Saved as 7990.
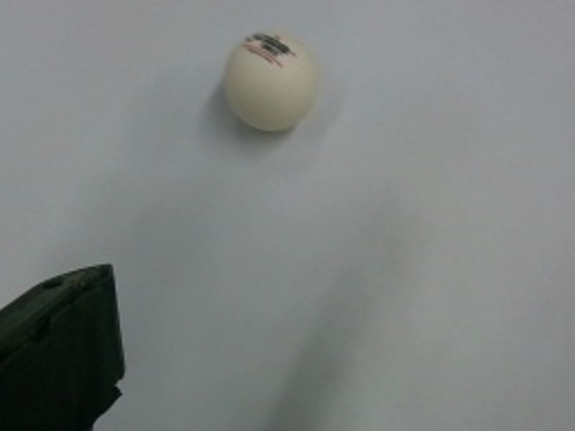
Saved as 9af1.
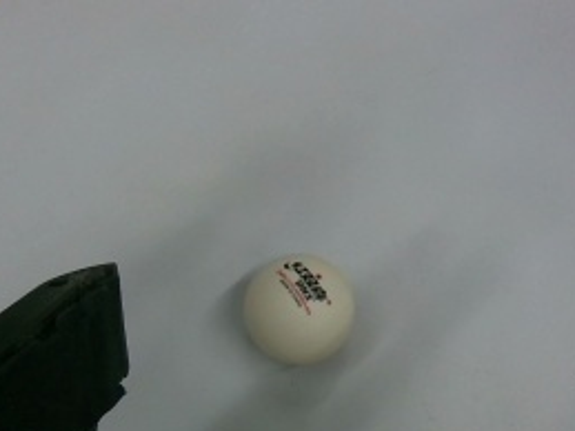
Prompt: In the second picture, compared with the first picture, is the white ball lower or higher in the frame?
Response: lower

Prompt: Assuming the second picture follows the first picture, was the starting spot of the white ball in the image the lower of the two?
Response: no

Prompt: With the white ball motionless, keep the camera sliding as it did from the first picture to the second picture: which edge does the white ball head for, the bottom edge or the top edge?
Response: the bottom edge

